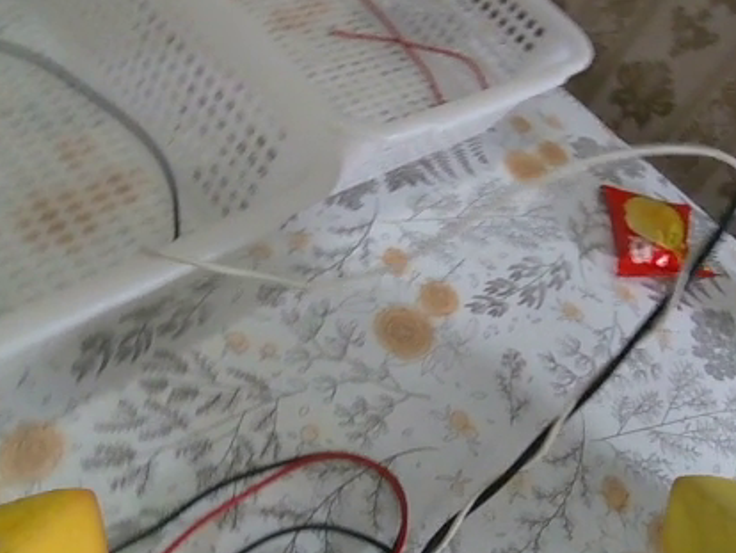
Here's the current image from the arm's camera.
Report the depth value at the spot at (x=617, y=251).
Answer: 545 millimeters
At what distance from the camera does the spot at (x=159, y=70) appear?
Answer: 434 millimeters
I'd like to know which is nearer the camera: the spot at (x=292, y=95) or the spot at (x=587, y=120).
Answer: the spot at (x=292, y=95)
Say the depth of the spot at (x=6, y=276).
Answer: 373 millimeters
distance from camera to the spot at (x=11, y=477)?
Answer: 322 millimeters
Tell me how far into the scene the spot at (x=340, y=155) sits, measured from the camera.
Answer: 368 millimeters
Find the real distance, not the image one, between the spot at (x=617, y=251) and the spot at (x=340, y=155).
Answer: 280 millimeters
